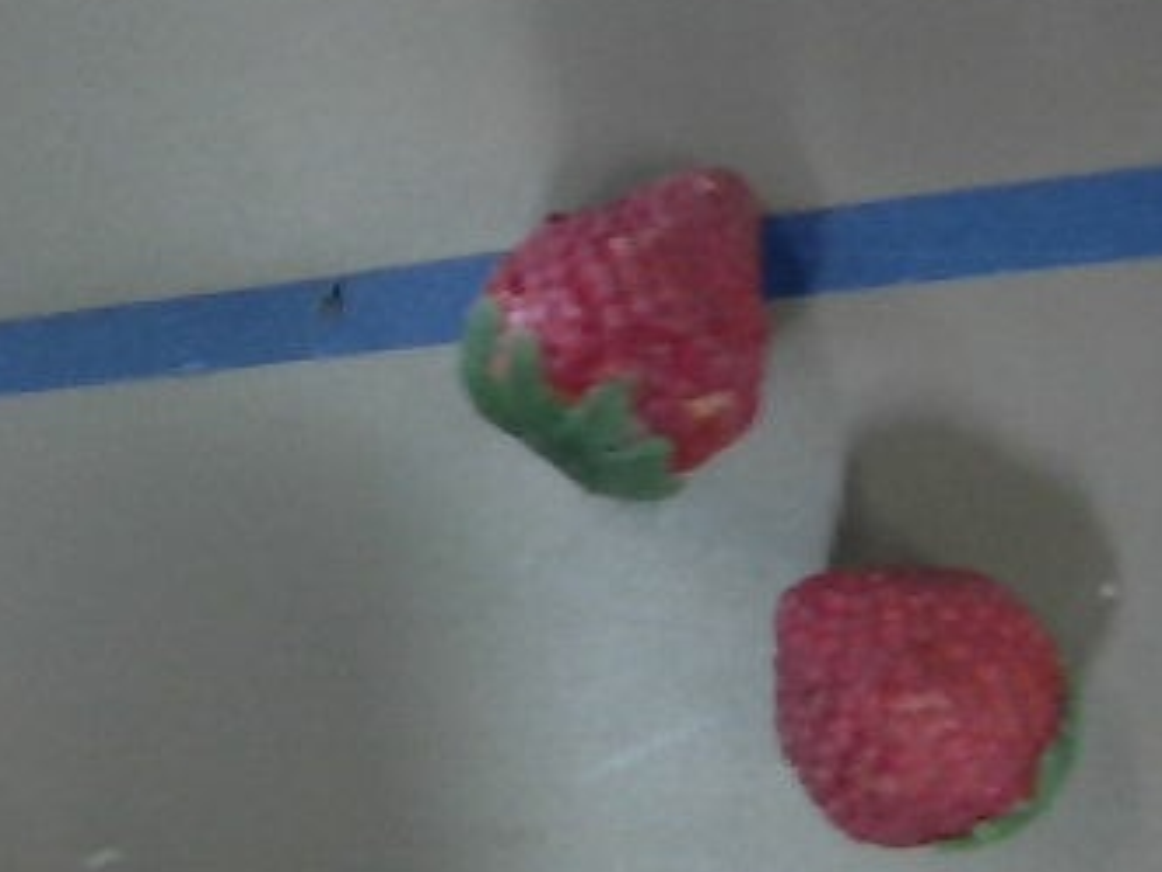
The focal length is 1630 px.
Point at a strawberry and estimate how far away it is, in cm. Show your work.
Pixel: (617, 334)
Edges: (462, 348), (769, 327)
Span in pixels = √((769 - 462)² + (348 - 327)²) = 308 px
Real span ≈ 3.2 cm
Depth = focal length · real span / span in pixels = 1630 · 3.2 / 308 = 16.9 cm
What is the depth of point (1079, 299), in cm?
17.9
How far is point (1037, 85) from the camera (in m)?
0.173
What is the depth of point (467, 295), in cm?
19.2
